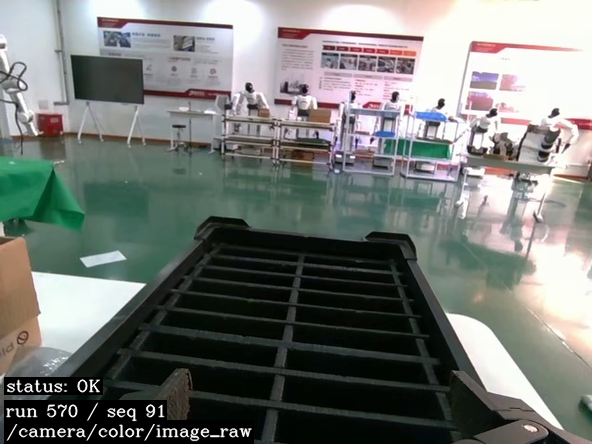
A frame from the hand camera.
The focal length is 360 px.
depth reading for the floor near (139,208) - 3.62 meters.
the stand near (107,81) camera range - 6.34 meters.
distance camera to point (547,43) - 5.87 meters.
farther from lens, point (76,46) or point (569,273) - Point (76,46).
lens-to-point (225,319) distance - 0.40 meters.
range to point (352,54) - 6.31 meters.
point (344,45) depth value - 6.29 meters.
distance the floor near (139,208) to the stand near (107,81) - 4.02 meters.
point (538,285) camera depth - 2.65 meters.
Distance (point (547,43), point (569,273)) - 4.86 meters.
